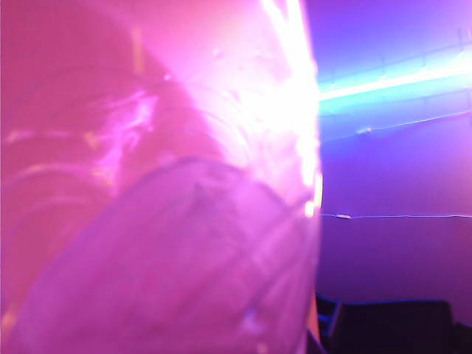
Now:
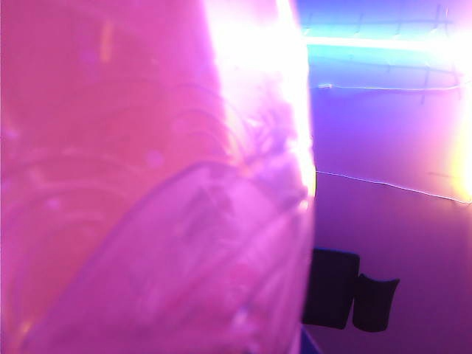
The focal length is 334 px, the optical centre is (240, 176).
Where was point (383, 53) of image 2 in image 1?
[414, 87]
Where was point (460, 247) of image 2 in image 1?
out of view
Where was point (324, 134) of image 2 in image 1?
[374, 177]
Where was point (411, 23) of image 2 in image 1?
[436, 52]
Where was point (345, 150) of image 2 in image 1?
[402, 189]
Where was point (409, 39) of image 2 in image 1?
[438, 68]
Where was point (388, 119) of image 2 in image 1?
[439, 148]
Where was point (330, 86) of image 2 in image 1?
[369, 130]
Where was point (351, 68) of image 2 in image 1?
[385, 107]
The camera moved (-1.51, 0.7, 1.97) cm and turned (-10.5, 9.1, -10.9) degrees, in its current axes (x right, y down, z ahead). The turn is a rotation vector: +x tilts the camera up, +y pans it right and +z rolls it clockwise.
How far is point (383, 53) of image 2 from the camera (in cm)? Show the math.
Same point in image 1: (414, 87)
Lens distortion: small
With the camera's turn undone = (414, 87) rotated by (10.5, -9.1, 10.9) degrees = (378, 57)
Parallax in x = 378 − 383 = -5 px, too small to triangulate
Estimated depth ≈ 153.3 cm
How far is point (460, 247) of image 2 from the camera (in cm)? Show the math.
Same point in image 1: out of view, so can't triangulate
Estimated depth ≈ 156.3 cm
